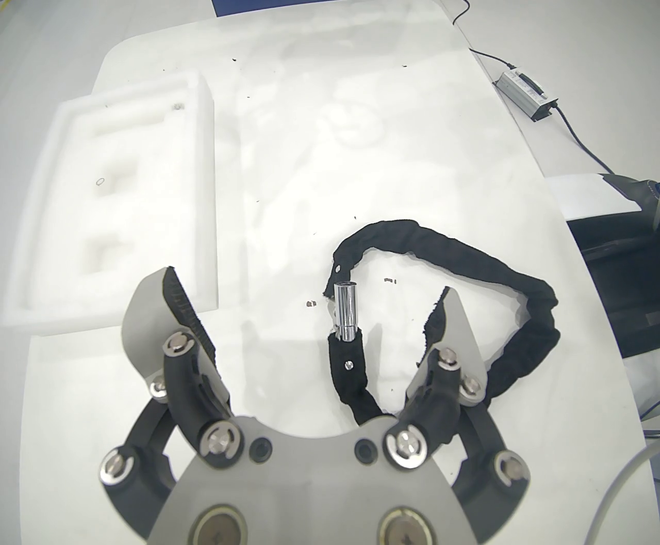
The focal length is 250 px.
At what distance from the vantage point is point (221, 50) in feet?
1.218

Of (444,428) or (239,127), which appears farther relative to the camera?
(239,127)

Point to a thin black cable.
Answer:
(581, 144)

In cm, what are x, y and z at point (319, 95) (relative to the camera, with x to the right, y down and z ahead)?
(0.5, -24.7, 32.8)

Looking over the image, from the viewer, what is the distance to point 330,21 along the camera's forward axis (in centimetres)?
38.2

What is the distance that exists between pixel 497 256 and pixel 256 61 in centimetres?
42.6

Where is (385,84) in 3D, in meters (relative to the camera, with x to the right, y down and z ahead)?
(0.097, -0.265, 0.329)

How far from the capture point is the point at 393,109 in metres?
0.314

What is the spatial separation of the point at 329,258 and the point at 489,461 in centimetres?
20.8

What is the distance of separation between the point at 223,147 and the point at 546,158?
52.63 inches

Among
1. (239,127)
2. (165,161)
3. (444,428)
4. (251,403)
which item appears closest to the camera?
(444,428)

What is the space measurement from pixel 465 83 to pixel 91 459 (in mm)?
610

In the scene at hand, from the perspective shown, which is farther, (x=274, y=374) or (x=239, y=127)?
(x=239, y=127)

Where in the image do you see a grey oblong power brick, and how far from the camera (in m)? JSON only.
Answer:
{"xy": [523, 95], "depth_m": 1.023}

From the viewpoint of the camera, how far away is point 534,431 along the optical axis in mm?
194

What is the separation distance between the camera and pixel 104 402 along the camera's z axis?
0.721 ft

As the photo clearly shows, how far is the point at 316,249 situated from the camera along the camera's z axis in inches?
10.20

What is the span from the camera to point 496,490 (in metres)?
0.055

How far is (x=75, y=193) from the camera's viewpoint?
0.254 meters
